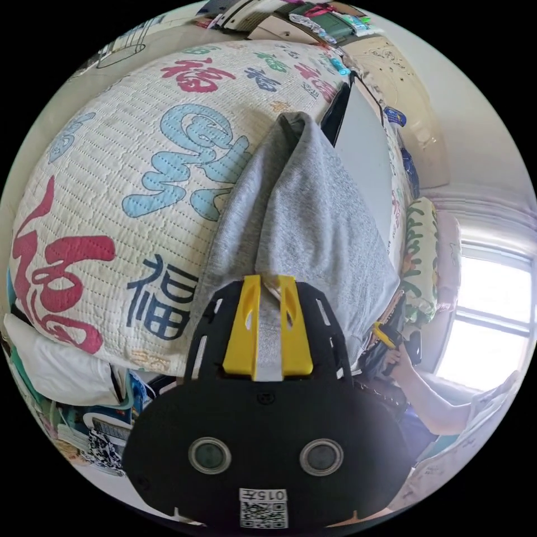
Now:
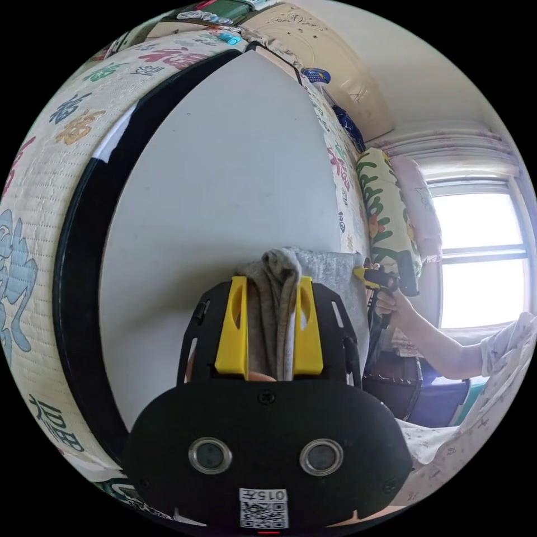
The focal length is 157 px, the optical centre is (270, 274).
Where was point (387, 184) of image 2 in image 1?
[428, 233]
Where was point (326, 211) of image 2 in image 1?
[383, 235]
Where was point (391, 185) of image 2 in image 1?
[431, 234]
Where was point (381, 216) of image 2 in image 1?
[415, 257]
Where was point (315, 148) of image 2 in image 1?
[386, 189]
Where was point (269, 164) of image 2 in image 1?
[367, 195]
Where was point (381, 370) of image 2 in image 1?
[376, 388]
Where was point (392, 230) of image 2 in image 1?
[421, 270]
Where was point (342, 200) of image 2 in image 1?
[392, 233]
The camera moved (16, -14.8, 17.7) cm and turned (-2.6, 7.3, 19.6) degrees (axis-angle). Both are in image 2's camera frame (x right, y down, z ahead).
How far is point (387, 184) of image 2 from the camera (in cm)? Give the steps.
Same point in image 1: (428, 233)
Lens distortion: too large to triangulate
Depth by eye ≈ 89.6 cm
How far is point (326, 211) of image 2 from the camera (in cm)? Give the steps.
Same point in image 1: (383, 235)
Lens distortion: too large to triangulate
Depth by eye ≈ 42.3 cm
